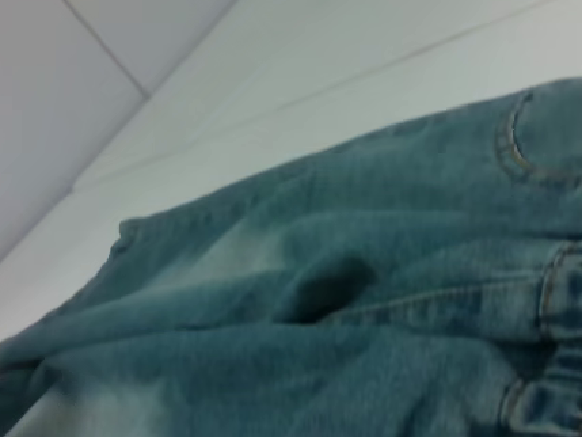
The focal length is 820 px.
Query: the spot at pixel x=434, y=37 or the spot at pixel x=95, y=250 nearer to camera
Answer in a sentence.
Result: Of the spot at pixel x=95, y=250 and the spot at pixel x=434, y=37, the one nearer the lens is the spot at pixel x=434, y=37.
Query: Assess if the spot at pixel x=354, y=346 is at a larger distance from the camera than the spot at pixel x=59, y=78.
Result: no
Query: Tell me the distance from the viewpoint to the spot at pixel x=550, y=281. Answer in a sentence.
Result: The spot at pixel x=550, y=281 has a depth from the camera of 24.4 centimeters.
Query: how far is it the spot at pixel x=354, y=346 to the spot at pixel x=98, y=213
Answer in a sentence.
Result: The vector from the spot at pixel x=354, y=346 to the spot at pixel x=98, y=213 has a length of 58.6 centimeters.
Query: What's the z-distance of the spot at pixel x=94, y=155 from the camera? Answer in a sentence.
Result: The estimated depth of the spot at pixel x=94, y=155 from the camera is 105.2 centimeters.
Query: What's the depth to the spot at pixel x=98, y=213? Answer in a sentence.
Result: The z-distance from the camera to the spot at pixel x=98, y=213 is 83.4 centimeters.
